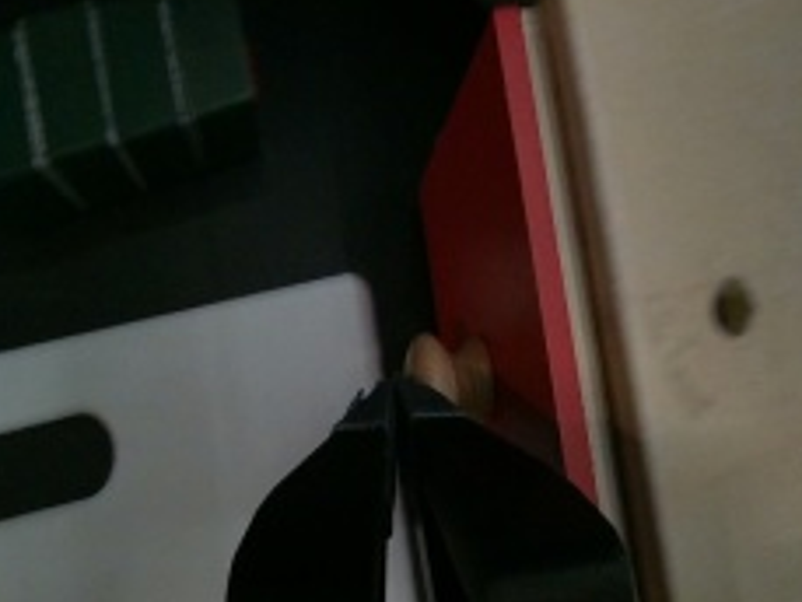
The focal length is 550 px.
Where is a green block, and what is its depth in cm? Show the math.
Position in the image: (204, 15)
Edge pixels: (184, 74), (246, 59)
Size in pixels = sqrt((246 - 184)^2 + (74 - 59)^2) = 64 px
Actual size ≈ 2.1 cm
Distance = focal length * actual size / size in pixels = 550 * 2.1 / 64 = 18.0 cm
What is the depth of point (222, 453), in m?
0.205
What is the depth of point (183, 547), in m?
0.199
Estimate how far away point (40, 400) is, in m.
0.201
